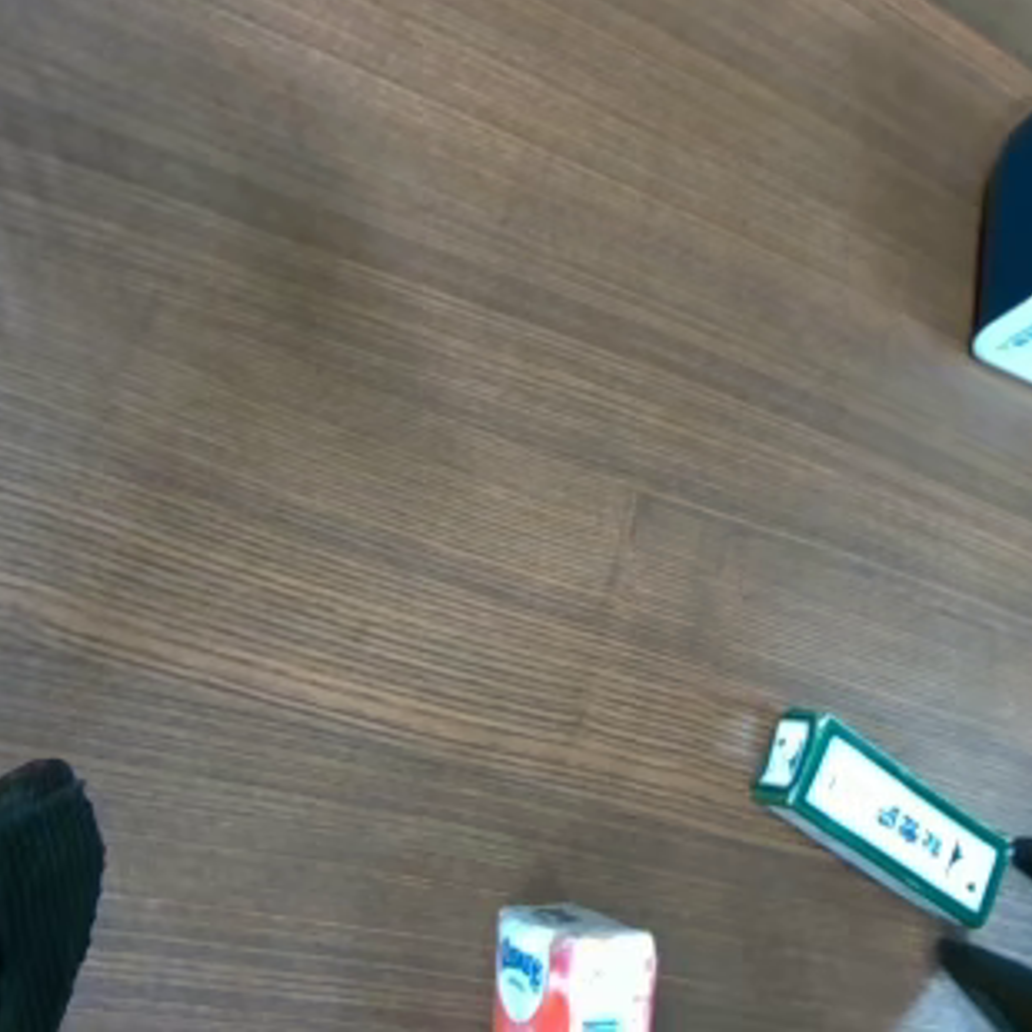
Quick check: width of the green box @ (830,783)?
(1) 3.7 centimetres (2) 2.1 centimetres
1

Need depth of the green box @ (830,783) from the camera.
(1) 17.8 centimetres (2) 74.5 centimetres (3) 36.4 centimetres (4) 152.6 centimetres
3

